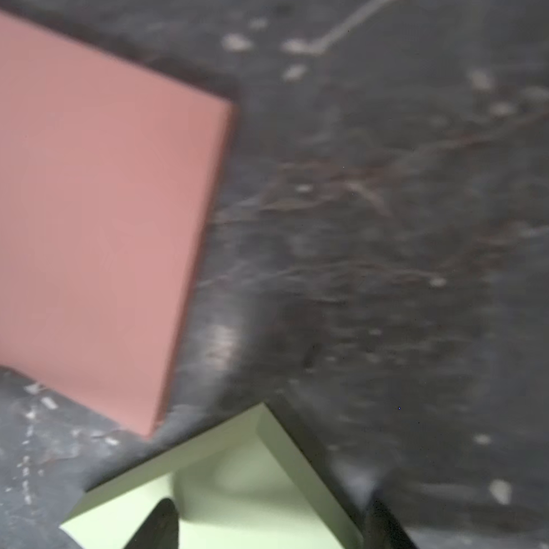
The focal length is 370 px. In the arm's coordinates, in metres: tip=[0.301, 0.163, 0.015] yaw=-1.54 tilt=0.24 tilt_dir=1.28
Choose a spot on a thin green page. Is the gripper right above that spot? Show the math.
Thin green page: pixel (270, 540)
Going straight down, the gripper lands at: (277, 517)
Offset right in the picture ≈ -0.002 m
Offset up in the picture ≈ -0.007 m
Picture right, in the arm's axes = (cos(yaw), sin(yaw)) = (cos(-1.54), sin(-1.54)) = (0.031, -1.000)
Picture up, in the arm's axes = (-sin(yaw), cos(yaw)) = (1.000, 0.031)
Move = offset right · picture right + offset up · picture up = -0.002 · (0.031, -1.000) + (-0.007) · (1.000, 0.031) = (-0.007, 0.002) m
Target = tip + move = (0.301, 0.163) + (-0.007, 0.002) = (0.294, 0.165) m
Length of the move = √((-0.007)² + 0.002²) = 0.007 m
Lined up (within 0.02 m)? 0.007 < 0.02, so yes
